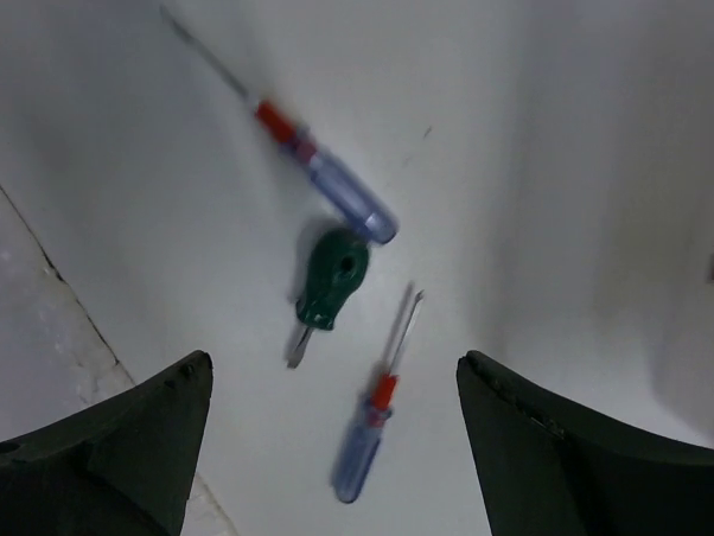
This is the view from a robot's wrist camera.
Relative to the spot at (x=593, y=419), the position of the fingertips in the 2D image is higher.
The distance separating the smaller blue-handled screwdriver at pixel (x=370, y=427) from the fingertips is 18 centimeters.
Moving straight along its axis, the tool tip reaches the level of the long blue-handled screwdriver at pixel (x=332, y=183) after 13 centimeters.
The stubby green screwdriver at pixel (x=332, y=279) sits 12 centimeters from the gripper's fingertips.
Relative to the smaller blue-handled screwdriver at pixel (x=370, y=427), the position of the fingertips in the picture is higher.
